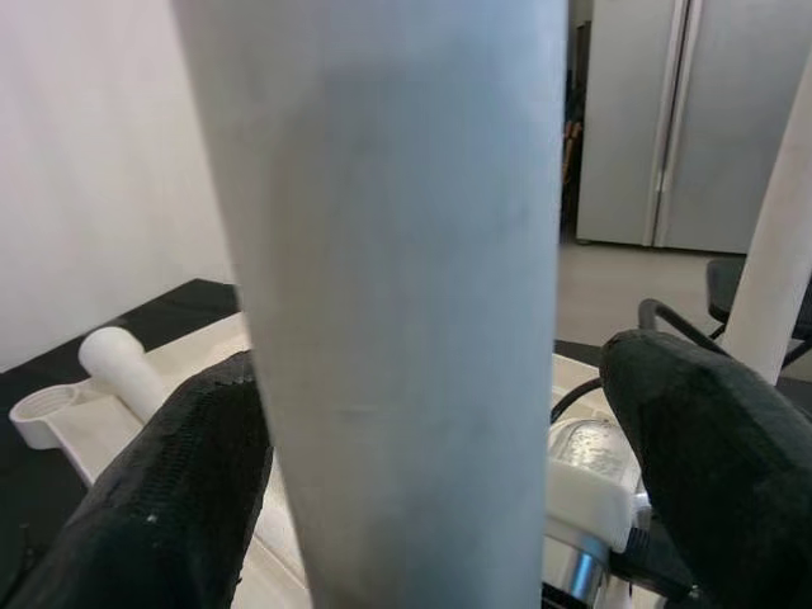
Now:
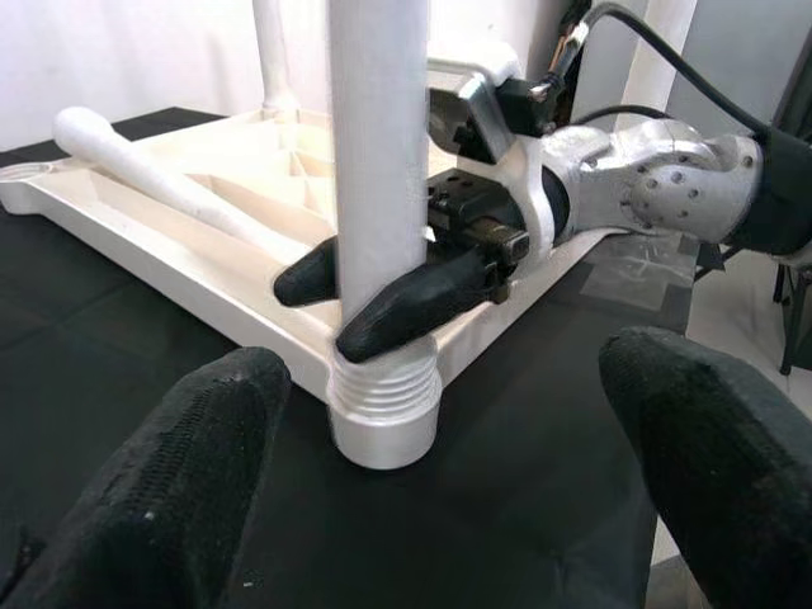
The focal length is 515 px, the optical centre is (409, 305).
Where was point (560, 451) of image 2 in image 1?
out of view
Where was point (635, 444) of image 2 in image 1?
on the gripper
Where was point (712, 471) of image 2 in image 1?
on the gripper
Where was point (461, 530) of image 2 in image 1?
out of view
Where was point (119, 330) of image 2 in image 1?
out of view
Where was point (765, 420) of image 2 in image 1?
on the gripper
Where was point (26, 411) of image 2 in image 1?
out of view
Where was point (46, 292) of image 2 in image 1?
out of view
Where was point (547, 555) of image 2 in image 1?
out of view
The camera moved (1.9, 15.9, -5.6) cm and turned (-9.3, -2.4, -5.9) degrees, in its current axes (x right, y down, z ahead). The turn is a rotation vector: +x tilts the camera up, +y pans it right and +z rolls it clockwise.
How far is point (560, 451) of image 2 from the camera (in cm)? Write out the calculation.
Match in image 1: out of view, so can't triangulate
Depth ≈ 27.2 cm
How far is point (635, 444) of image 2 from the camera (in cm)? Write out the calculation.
Match in image 1: it moves with the camera, so can't triangulate
Depth ≈ 9.1 cm
